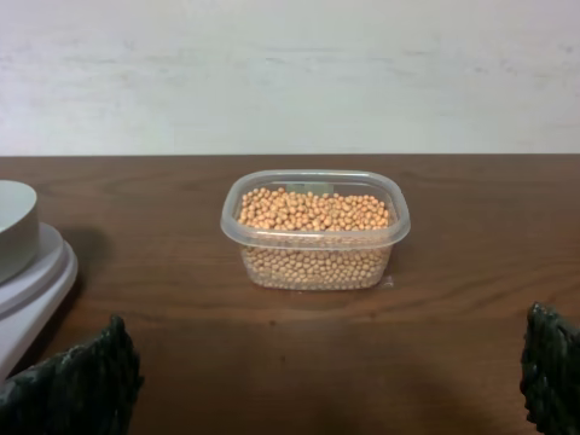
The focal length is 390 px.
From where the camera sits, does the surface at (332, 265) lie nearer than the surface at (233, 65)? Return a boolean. true
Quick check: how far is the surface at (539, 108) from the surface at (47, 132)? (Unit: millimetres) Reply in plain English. They're about 730 millimetres apart.
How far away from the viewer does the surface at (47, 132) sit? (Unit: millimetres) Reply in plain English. Around 589 millimetres.
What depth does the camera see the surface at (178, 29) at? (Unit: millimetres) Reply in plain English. Somewhere near 515 millimetres.
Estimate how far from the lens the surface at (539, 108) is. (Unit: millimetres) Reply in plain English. 566 millimetres or so.
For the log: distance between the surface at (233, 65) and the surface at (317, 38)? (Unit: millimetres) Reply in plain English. ~119 millimetres
